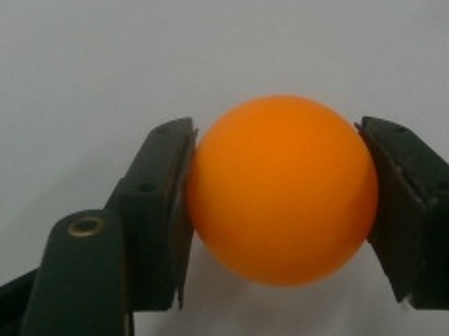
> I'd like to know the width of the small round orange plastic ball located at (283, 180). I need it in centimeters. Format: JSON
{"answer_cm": 3.4}
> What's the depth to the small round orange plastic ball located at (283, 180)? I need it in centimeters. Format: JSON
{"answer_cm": 6.6}
